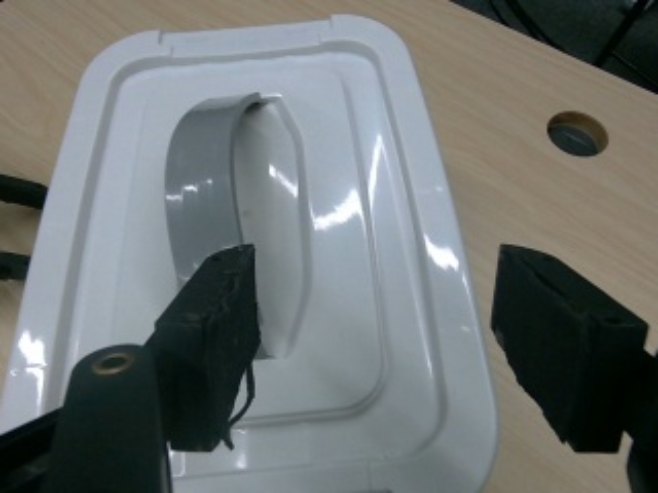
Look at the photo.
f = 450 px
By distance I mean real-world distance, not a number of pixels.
What's the distance between the spot at pixel (x=521, y=173) and the spot at pixel (x=362, y=50)? Roughly is fine. Write numbers in words. nineteen centimetres
Camera-to-spot at pixel (x=521, y=173) range? Roughly is fine. Write numbers in words. thirty-five centimetres
Between the spot at pixel (x=204, y=350) and the spot at pixel (x=81, y=72), what's the distance? Roughly is fine. Write numbers in words. forty-five centimetres
